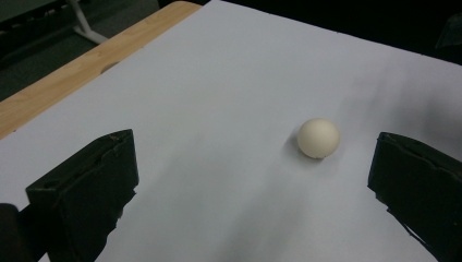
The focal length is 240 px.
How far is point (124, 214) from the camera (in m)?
0.21
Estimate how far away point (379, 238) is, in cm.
19.5
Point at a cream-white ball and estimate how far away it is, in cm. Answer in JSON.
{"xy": [318, 138], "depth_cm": 21.8}
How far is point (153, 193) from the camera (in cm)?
22.1
